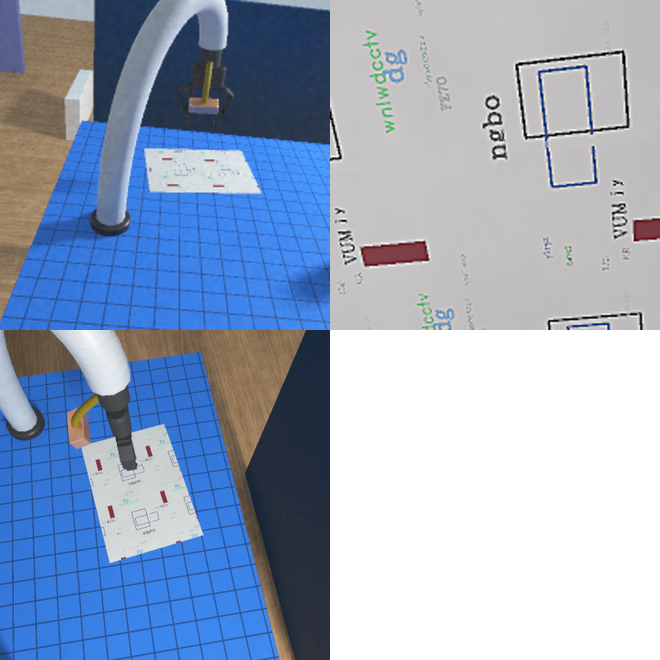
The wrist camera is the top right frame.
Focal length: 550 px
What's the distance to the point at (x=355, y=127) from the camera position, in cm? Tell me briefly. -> The z-distance from the camera to the point at (x=355, y=127) is 23.4 centimeters.
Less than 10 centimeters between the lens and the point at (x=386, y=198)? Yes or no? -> no
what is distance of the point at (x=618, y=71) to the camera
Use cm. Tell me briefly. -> The point at (x=618, y=71) is at a depth of 21.8 centimeters.
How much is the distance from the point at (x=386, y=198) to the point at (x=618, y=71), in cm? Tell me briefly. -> The distance from the point at (x=386, y=198) to the point at (x=618, y=71) is 11.3 centimeters.
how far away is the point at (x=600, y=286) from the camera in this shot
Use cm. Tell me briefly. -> The range from the camera to the point at (x=600, y=286) is 25.5 centimeters.
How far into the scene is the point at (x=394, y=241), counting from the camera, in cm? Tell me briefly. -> The z-distance from the camera to the point at (x=394, y=241) is 25.3 centimeters.
